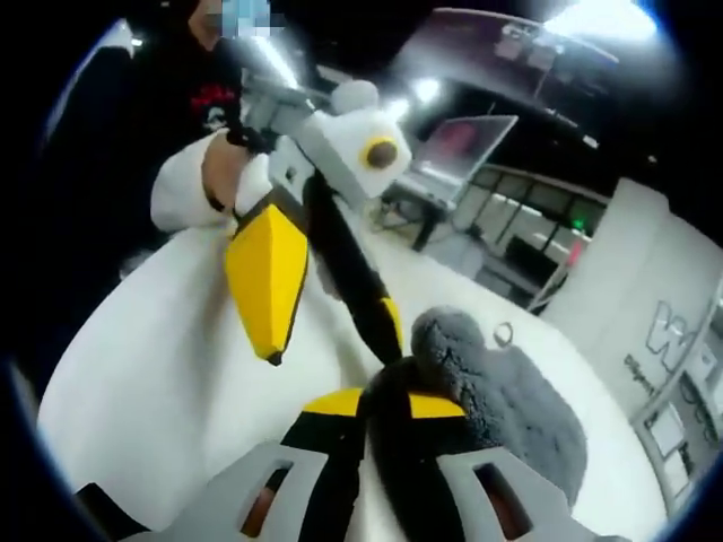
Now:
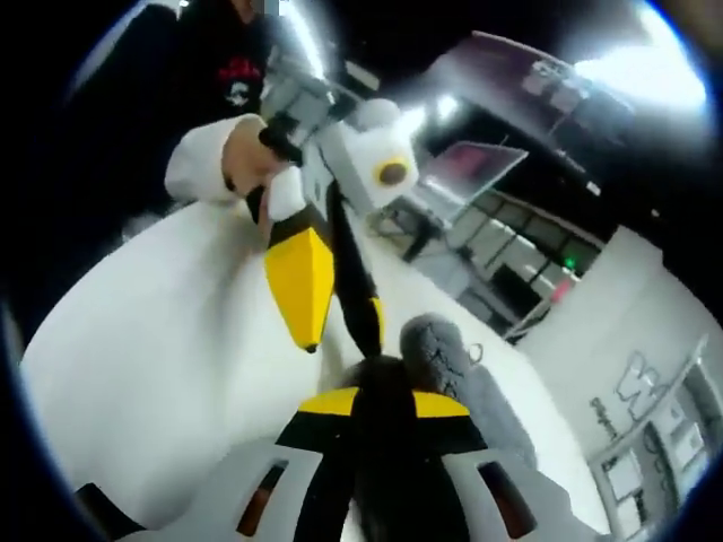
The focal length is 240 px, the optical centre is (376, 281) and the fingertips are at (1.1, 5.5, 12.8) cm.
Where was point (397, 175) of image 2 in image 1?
[386, 156]
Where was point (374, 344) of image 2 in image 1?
[393, 348]
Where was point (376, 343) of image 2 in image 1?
[395, 347]
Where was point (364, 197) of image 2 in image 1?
[354, 186]
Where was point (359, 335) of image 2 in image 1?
[372, 341]
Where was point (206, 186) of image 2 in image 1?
[193, 212]
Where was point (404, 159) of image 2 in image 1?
[392, 138]
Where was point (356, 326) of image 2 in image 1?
[367, 331]
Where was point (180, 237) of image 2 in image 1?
[168, 266]
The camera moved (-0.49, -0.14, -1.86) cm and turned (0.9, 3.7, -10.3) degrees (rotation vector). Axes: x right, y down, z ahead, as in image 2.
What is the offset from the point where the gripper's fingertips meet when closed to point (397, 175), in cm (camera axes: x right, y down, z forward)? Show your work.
Match in image 1: (386, 156)
Lens distortion: too large to triangulate
Depth by eye ≈ 17.4 cm
Right of the camera ≈ 1.6 cm
Down from the camera ≈ -8.3 cm
From the fingertips = (right, down, depth) − fingertips = (1.6, -8.3, 17.4) − (1.1, 5.5, 12.8) = (0.5, -13.8, 4.6) cm
Between the fingers? no
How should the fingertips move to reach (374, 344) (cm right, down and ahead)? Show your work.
Match in image 1: (393, 348)
Lens distortion: small
Without the rotation = (393, 348) rotated by (-0.9, -3.7, 10.3) degrees = (365, 353)
Parallax in x = 365 − 374 = -9 px, too small to triangulate
Depth by eye ≈ 17.0 cm
Right of the camera = (x − centre x) × depth / focal length = (374 − 376) × 17.0 / 240 = -0.1 cm
Down from the camera = (y − centre y) × depth / focal length = (344 − 281) × 17.0 / 240 = 4.5 cm
From the fingertips = (right, down, depth) − fingertips = (-0.1, 4.5, 17.0) − (1.1, 5.5, 12.8) = (-1.2, -1.0, 4.2) cm
Between the fingers? no
